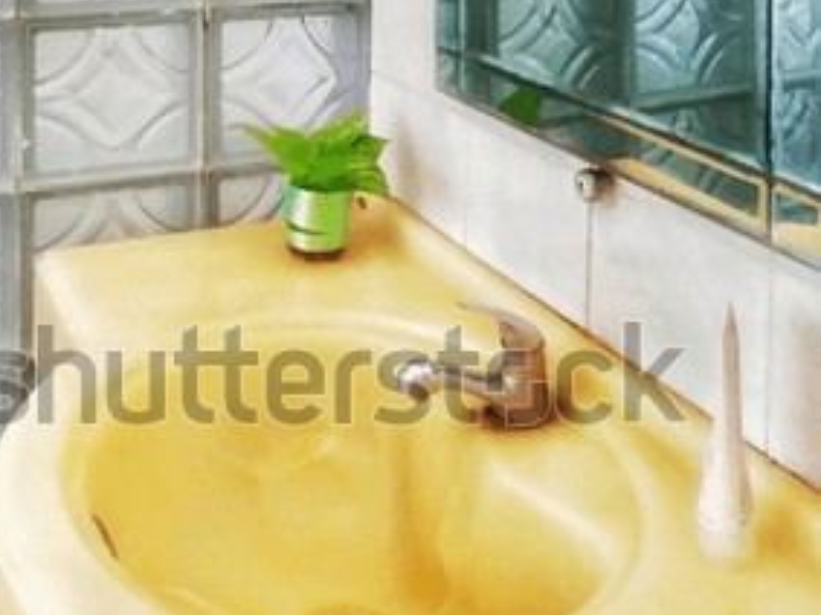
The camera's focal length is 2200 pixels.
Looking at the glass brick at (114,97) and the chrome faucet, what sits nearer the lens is the chrome faucet.
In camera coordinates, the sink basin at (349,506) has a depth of 1.93m.
